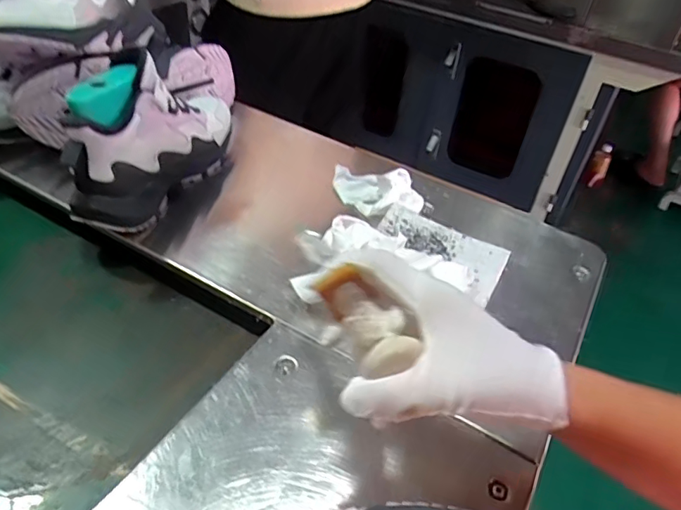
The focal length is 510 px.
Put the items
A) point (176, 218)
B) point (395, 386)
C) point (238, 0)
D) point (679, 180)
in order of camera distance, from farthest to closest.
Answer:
point (679, 180) > point (238, 0) > point (176, 218) > point (395, 386)

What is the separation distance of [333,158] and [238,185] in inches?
5.40

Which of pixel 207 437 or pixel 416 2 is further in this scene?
pixel 416 2

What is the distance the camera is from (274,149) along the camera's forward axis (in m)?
0.690

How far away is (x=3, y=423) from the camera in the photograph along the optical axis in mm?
397

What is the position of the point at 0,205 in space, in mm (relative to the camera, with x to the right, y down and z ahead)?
(-383, -56, 597)

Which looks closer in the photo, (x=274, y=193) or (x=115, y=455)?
(x=115, y=455)

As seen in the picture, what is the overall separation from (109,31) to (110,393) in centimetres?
41.2

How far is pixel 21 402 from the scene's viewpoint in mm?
411

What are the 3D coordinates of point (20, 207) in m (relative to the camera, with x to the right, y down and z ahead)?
(-0.357, -0.053, 0.590)

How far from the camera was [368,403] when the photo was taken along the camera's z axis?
0.252 m

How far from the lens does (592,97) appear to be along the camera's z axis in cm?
141.3

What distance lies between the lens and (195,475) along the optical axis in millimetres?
343

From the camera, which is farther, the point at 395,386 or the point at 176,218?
the point at 176,218

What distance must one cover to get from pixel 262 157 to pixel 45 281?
0.993ft

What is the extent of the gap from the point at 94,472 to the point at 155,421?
52 mm

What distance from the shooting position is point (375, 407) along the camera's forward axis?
9.89 inches

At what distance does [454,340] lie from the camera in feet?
0.867

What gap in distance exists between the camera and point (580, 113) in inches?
56.24

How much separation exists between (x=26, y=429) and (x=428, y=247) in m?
0.369

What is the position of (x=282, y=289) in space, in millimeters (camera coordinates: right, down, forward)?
(-53, 32, 471)

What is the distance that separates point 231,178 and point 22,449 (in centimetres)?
41.7

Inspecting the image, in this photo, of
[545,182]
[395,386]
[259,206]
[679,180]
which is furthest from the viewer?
[679,180]
